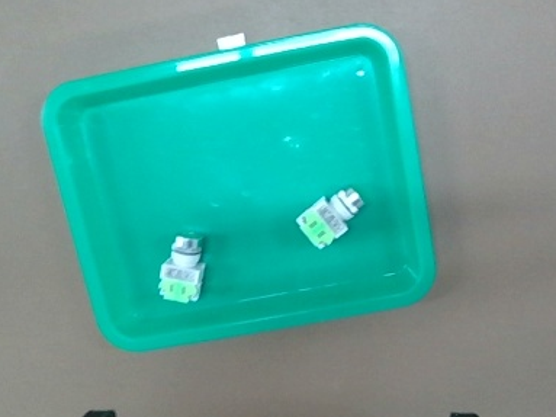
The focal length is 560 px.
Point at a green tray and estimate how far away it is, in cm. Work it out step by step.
Location: (218, 144)
Opposite edges: (70, 223), (418, 158)
Apparent span = √((418 - 70)² + (223 - 158)²) = 354 px
True span ≈ 32.9 cm
Depth = focal length · true span / apparent span = 560 · 32.9 / 354 = 52.0 cm
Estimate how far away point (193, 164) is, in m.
0.544
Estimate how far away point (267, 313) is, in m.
0.547
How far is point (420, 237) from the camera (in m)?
0.526
